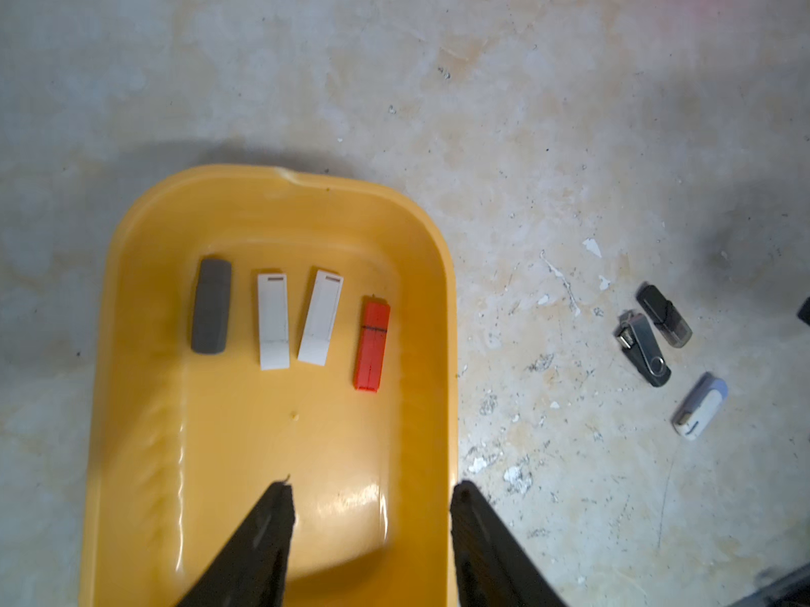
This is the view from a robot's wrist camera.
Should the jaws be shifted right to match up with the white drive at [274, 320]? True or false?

false

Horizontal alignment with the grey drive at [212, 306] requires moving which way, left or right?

left

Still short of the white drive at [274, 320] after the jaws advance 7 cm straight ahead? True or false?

true

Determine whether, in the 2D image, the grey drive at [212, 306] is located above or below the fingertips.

above

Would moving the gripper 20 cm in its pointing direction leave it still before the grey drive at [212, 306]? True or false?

false

